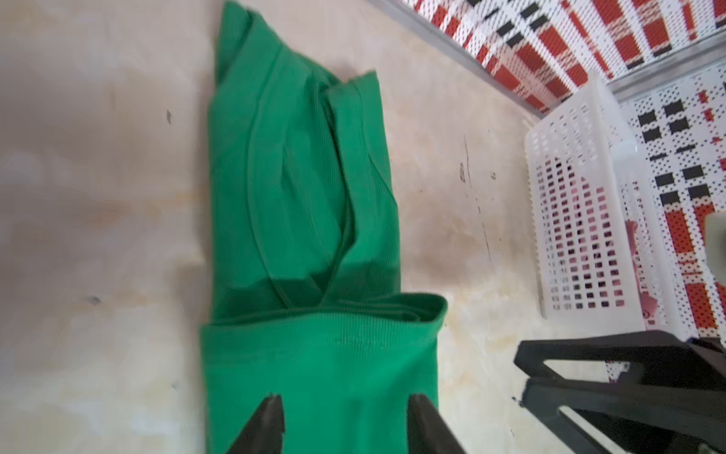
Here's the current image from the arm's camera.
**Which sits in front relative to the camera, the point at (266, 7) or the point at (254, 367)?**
the point at (254, 367)

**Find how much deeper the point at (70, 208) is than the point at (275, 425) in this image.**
49 mm

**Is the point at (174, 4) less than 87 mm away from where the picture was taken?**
no

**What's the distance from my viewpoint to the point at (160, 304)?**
146 mm

